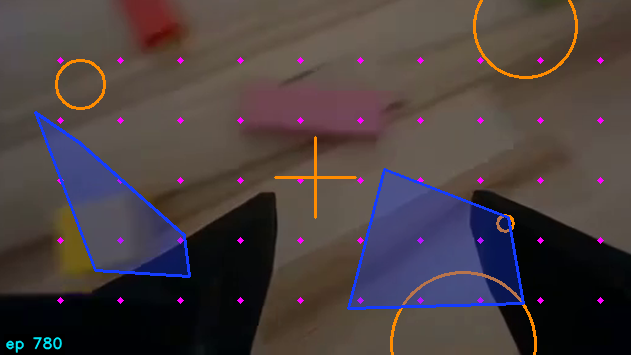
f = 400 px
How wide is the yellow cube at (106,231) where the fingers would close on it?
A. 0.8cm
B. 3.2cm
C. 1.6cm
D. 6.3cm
B. 3.2cm
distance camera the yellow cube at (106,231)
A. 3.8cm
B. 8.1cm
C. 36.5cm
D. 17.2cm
D. 17.2cm
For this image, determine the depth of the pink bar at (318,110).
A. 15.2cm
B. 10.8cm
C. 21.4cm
C. 21.4cm
